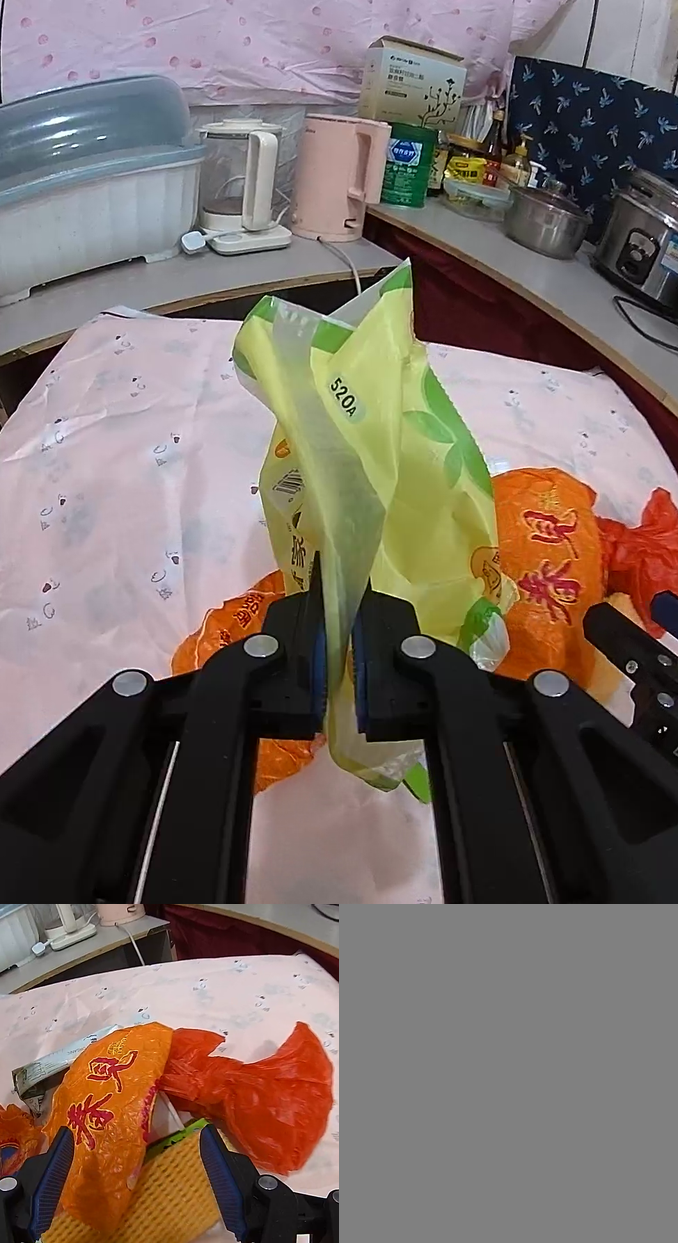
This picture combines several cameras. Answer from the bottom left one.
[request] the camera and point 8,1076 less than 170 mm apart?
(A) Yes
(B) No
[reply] (B)
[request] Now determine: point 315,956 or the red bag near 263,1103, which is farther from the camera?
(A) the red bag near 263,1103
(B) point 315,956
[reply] (B)
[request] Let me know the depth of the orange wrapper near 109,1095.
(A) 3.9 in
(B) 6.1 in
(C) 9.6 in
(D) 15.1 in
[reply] (B)
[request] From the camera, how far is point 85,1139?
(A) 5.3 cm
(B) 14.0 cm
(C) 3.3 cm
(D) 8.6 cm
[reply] (B)
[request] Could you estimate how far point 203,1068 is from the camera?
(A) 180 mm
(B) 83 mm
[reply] (A)
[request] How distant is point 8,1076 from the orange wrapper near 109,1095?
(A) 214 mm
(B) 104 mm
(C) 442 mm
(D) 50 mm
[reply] (A)
